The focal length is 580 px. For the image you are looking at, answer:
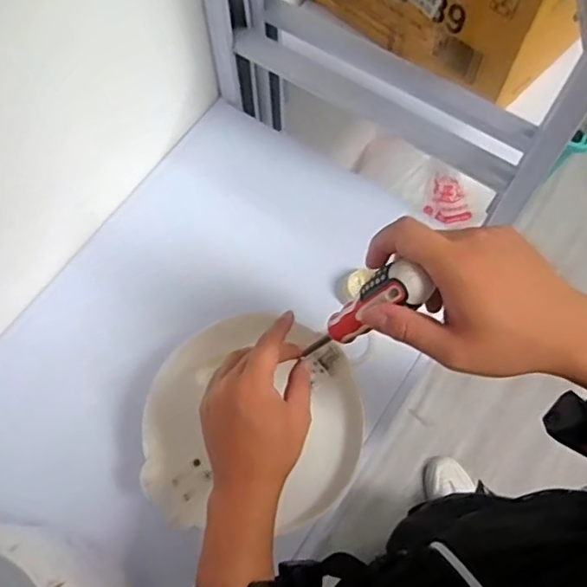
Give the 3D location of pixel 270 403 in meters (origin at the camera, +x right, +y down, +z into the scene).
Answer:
(-0.018, 0.087, 0.460)

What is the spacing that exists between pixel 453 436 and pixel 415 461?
0.405 feet

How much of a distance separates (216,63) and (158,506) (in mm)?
521

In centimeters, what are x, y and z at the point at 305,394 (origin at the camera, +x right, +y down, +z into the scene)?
(1.0, 8.5, 48.9)

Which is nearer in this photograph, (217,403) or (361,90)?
(217,403)

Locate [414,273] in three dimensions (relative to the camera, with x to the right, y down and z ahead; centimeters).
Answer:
(7.4, -1.2, 35.5)

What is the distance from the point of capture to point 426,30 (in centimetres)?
70.0

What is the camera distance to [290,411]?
473 mm

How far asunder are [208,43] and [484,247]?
1.569 ft

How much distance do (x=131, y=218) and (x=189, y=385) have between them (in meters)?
0.257

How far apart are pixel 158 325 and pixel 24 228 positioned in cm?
19.4

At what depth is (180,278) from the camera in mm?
711

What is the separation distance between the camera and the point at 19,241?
0.688 m

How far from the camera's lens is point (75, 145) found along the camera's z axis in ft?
2.217

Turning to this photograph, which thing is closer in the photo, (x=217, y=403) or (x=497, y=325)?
(x=497, y=325)

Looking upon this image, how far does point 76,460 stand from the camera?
69.2 cm

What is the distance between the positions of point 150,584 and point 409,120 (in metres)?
0.536

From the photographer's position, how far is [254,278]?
70.8 centimetres

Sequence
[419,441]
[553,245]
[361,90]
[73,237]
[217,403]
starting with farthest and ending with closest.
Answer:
1. [553,245]
2. [419,441]
3. [73,237]
4. [361,90]
5. [217,403]

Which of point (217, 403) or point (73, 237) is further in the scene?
point (73, 237)

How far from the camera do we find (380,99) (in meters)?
0.644

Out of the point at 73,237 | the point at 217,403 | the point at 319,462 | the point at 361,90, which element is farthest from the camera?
the point at 73,237

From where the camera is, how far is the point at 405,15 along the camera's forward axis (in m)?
0.706
